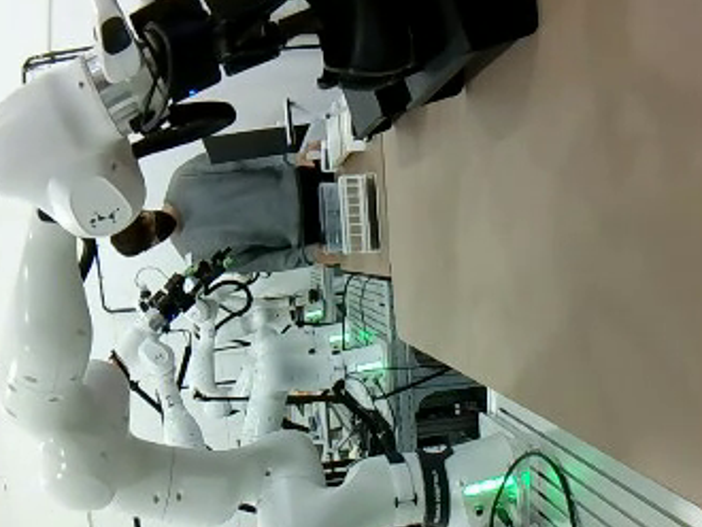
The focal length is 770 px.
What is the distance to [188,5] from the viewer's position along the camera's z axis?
0.653 m

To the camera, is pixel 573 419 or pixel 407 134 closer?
pixel 573 419

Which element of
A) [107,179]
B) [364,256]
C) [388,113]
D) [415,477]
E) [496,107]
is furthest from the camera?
[364,256]

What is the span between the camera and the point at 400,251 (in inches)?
48.48

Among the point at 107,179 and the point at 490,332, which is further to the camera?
the point at 490,332

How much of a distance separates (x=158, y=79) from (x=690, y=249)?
0.452 m

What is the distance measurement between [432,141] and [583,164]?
0.449 meters

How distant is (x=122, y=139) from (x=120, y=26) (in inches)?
4.16

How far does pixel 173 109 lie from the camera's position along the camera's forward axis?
68.8 cm

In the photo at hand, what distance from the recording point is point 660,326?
0.447 metres

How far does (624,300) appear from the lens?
1.620 ft

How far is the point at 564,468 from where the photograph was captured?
94.1cm

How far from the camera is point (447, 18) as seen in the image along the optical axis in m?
0.624

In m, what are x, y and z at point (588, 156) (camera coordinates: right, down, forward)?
(0.169, -0.080, 0.534)

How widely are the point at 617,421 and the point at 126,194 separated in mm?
457

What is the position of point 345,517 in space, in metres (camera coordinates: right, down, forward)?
(-0.010, 0.359, 1.050)

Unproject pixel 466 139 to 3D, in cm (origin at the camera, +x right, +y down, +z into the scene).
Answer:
(12.5, -13.7, 82.8)

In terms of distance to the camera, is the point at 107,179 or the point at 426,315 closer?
the point at 107,179

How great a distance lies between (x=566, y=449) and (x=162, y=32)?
26.88 inches

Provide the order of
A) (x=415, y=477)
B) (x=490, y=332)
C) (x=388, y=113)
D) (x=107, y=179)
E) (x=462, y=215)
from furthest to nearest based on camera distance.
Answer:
(x=415, y=477) → (x=388, y=113) → (x=462, y=215) → (x=490, y=332) → (x=107, y=179)

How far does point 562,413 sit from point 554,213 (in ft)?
0.538

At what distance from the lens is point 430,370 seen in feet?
7.098

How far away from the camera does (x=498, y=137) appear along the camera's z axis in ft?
2.382
